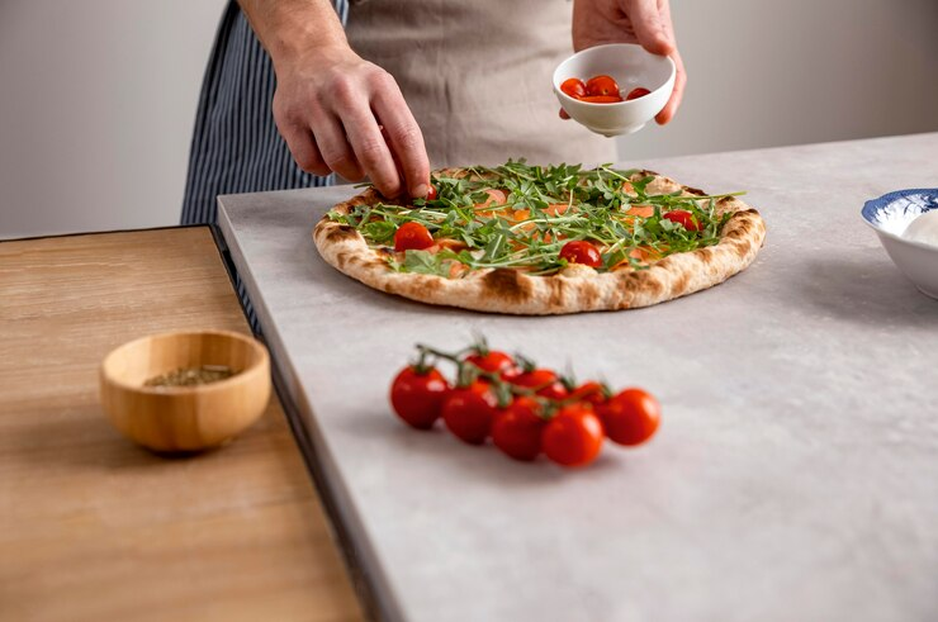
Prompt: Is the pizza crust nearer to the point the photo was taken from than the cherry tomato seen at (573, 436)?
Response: Nope.

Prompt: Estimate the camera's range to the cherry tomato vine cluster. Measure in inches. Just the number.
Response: 36.0

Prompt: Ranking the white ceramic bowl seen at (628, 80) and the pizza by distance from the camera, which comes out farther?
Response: white ceramic bowl

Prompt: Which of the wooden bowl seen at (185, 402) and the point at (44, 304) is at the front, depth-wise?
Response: wooden bowl seen at (185, 402)

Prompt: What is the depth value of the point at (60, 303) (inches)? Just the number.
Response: 47.2

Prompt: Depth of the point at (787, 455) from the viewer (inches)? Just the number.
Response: 36.7

